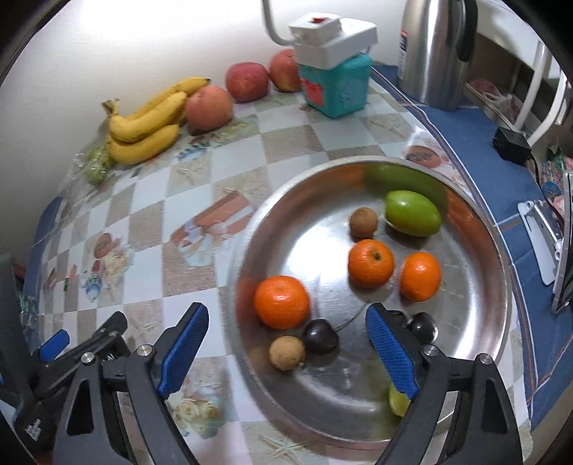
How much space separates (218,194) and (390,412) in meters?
0.267

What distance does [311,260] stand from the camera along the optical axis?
0.609 ft

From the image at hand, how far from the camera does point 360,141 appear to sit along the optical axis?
230mm

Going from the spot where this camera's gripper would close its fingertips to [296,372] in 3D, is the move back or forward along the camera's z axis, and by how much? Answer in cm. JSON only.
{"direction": "forward", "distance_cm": 1.9}

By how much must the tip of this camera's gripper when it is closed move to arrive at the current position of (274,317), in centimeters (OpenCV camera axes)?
(-0.9, 1.2, 1.6)

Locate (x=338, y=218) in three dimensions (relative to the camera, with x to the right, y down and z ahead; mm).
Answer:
(48, -25, 195)

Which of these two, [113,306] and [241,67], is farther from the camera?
[241,67]

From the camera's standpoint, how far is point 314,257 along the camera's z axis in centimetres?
18.6

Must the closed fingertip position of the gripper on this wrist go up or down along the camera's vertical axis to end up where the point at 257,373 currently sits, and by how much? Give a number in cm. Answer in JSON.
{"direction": "down", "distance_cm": 5.0}

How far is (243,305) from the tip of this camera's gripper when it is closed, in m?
0.041

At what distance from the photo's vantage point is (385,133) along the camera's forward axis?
0.757 feet

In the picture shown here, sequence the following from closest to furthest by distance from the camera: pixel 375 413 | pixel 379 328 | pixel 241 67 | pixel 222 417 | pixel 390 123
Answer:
pixel 379 328 → pixel 375 413 → pixel 222 417 → pixel 390 123 → pixel 241 67

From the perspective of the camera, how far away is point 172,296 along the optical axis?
0.196m

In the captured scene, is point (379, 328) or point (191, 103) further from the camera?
point (191, 103)

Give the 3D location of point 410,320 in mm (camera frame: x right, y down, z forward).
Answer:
(102, 61, 151)

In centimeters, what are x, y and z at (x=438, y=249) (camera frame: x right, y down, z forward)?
(14.1, 0.3, 16.7)

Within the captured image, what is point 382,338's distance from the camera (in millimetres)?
89

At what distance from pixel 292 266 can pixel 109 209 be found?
0.315 metres

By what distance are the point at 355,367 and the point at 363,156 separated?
18.0 cm

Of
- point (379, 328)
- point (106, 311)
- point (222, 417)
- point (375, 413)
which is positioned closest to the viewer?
point (379, 328)

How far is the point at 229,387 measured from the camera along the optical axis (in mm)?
154

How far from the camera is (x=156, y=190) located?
0.841 ft

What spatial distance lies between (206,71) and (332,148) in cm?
30.2

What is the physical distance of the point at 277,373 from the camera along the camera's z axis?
141mm

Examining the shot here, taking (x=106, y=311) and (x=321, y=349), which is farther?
(x=106, y=311)

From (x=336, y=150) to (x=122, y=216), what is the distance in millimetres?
304

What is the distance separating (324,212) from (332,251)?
0.037 meters
